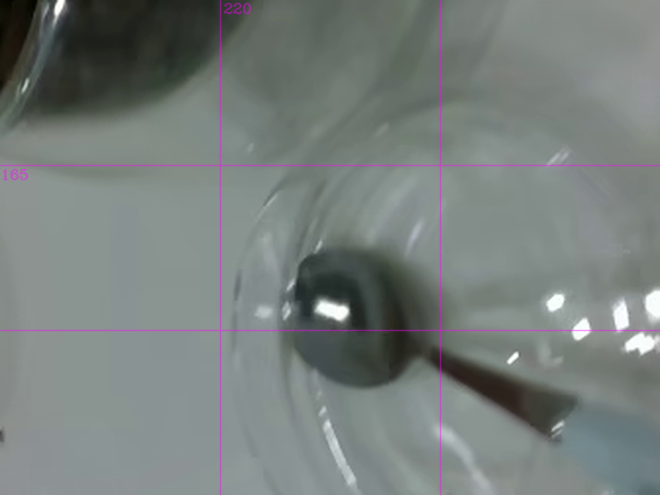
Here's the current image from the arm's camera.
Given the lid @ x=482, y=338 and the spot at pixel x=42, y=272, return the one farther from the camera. The spot at pixel x=42, y=272
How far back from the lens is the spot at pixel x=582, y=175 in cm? 19.2 centimeters
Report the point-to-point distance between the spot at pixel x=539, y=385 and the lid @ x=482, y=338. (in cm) 1.4 centimeters
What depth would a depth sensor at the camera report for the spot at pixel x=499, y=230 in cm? 20.4 centimeters
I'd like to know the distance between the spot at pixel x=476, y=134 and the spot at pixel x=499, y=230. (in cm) 1.7 centimeters
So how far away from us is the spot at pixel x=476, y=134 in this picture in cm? 20.8 centimeters
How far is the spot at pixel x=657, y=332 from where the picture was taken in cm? 18.3 centimeters
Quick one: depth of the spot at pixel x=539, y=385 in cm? 20.0 centimeters
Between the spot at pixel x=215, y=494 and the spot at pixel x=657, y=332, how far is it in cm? 12.2 centimeters
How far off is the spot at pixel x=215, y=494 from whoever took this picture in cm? 26.9 centimeters
